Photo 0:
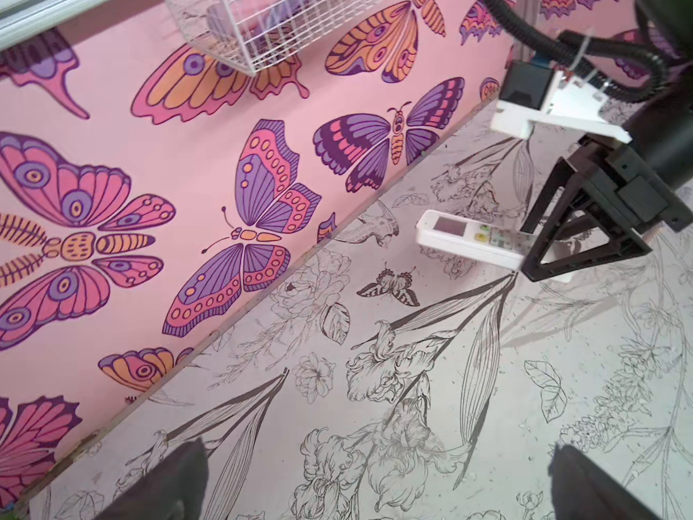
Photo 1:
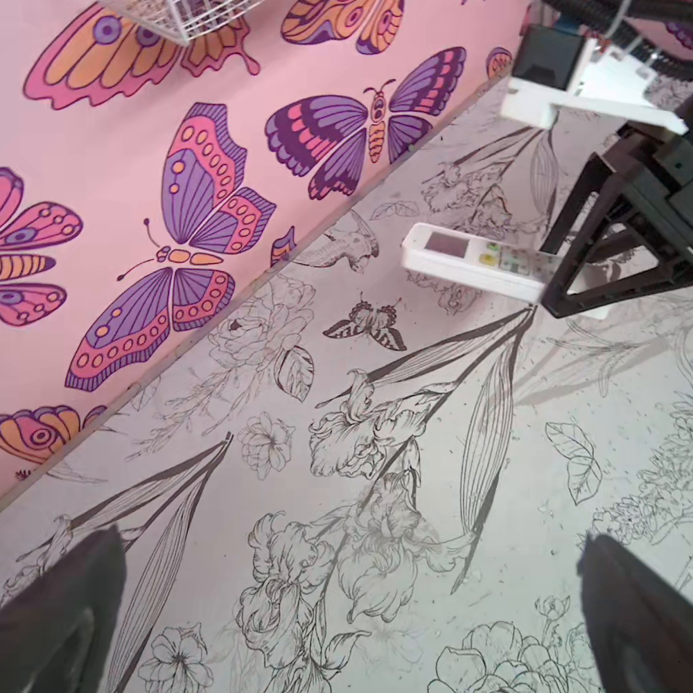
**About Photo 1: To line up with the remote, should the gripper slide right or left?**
right

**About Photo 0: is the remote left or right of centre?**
right

